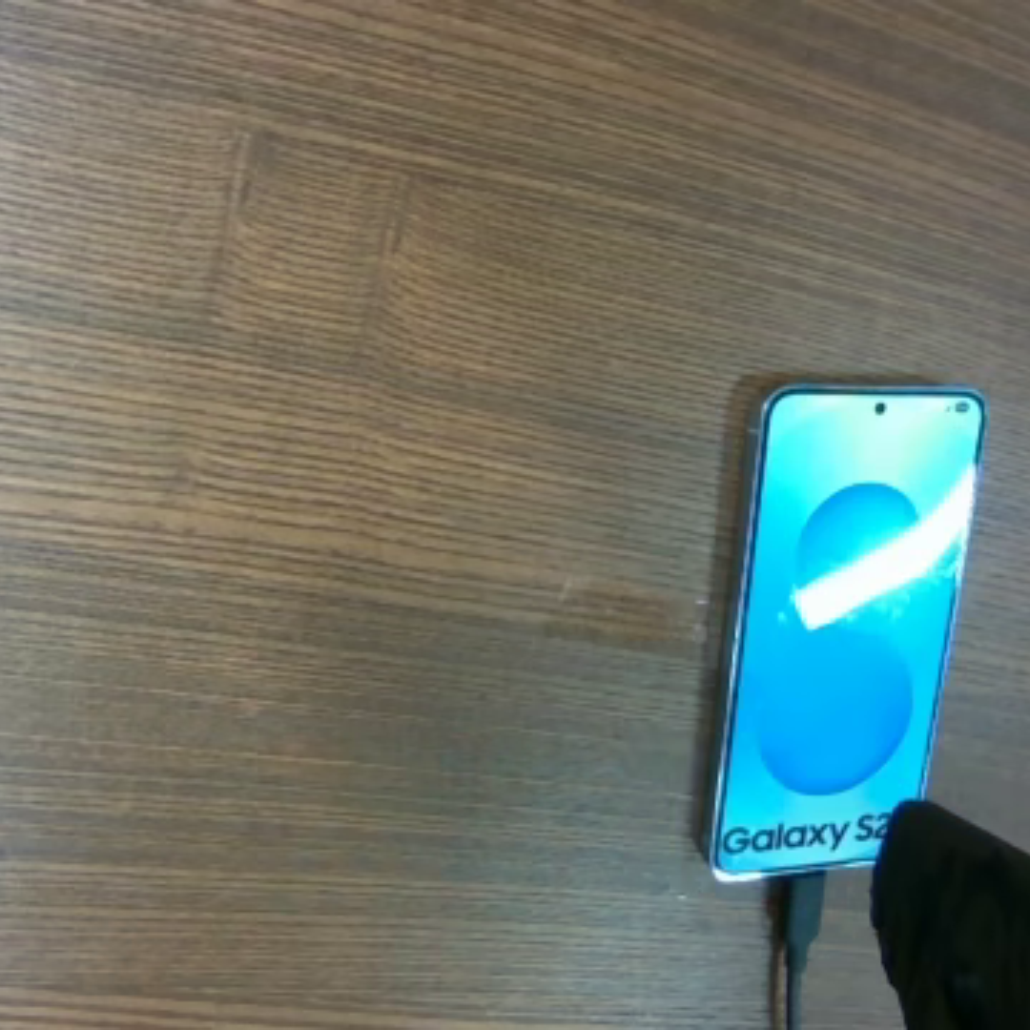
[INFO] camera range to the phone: 25.1 cm
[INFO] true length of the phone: 14.5 cm
